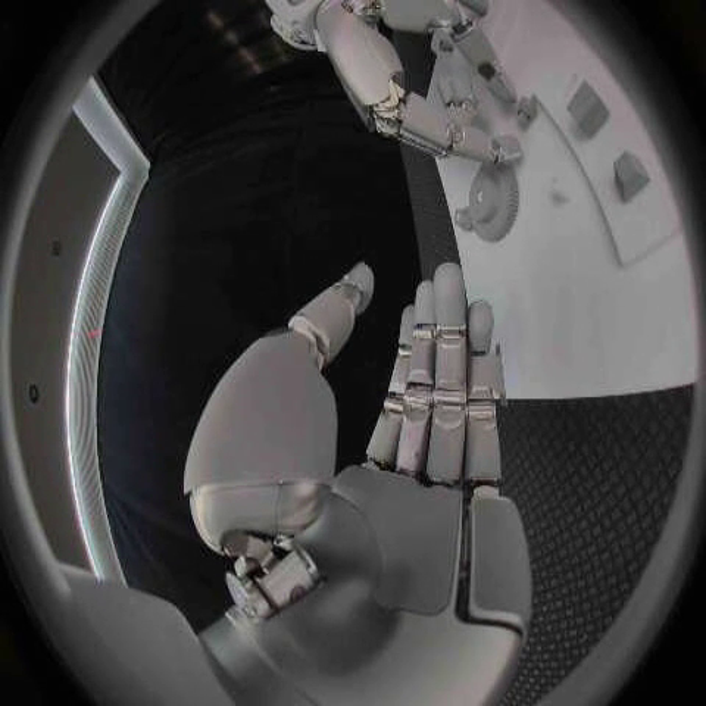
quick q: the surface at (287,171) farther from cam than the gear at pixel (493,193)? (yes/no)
Yes.
